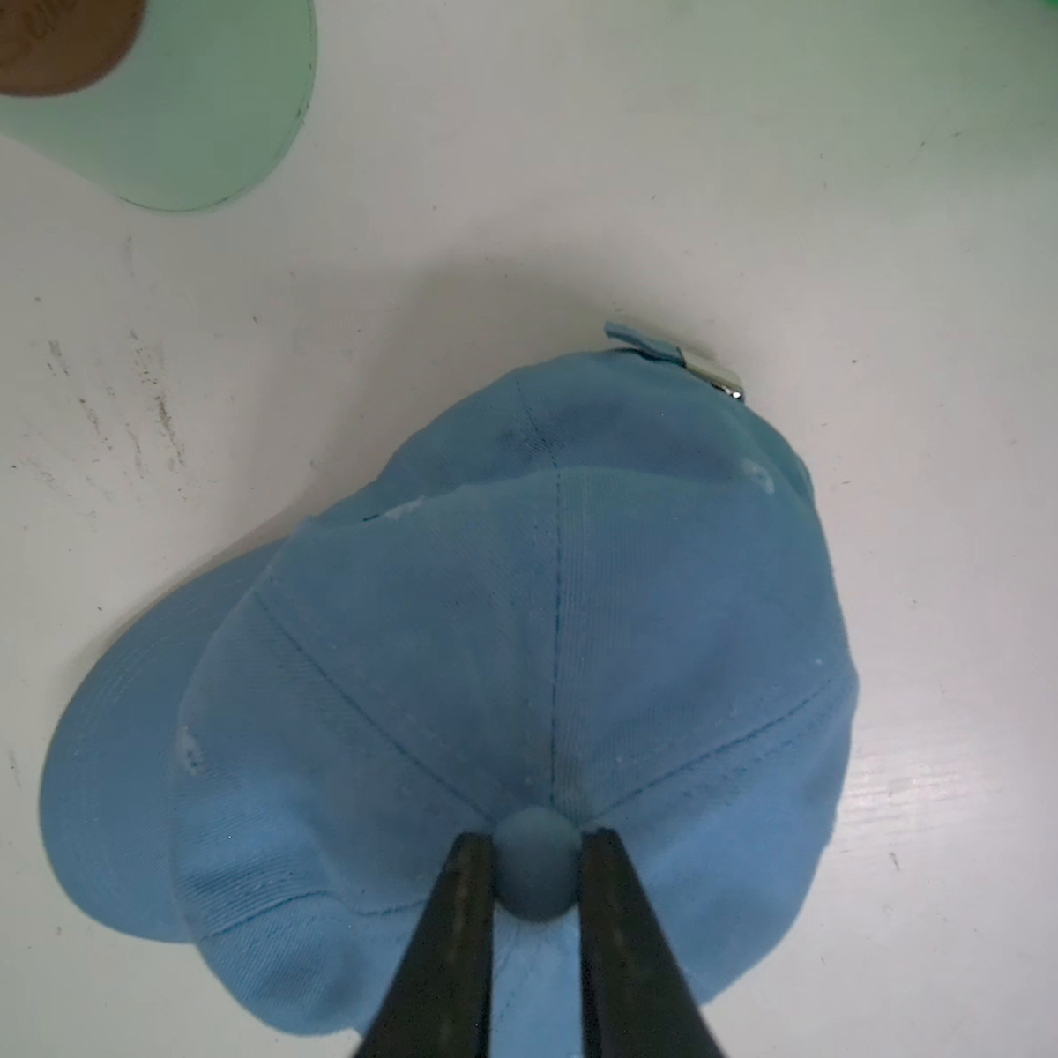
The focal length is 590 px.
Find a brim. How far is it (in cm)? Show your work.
Position in the image: (114, 740)
Opposite edges: (99, 921), (178, 589)
Span in the image = √((178 − 99)² + (921 − 589)²) = 341 px
Real span ≈ 14.0 cm
Depth = focal length × real span ÷ span in the image = 590 × 14.0 ÷ 341 = 24.2 cm
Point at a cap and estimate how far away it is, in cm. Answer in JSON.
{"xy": [537, 648], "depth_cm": 10.5}
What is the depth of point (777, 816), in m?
0.114
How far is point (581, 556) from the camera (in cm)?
11.2
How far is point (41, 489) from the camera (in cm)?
23.6
